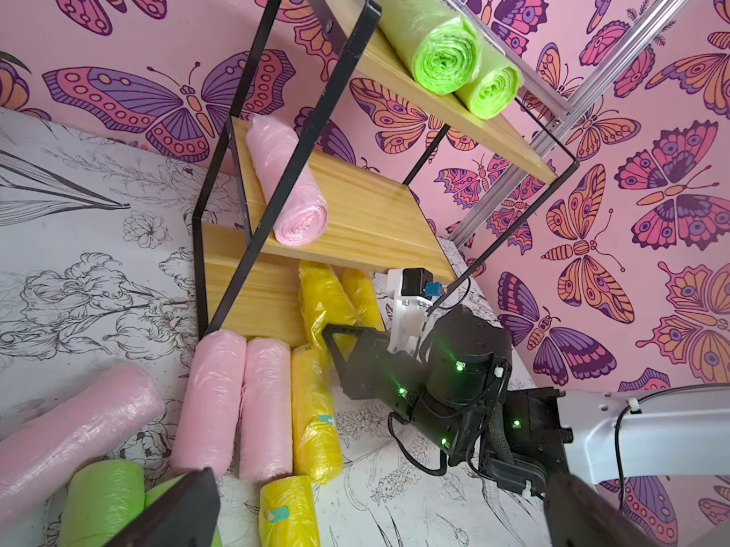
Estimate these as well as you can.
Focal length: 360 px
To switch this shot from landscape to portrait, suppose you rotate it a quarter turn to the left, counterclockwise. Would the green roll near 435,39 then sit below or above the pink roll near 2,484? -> above
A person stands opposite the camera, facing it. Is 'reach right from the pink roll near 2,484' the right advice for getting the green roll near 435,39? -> no
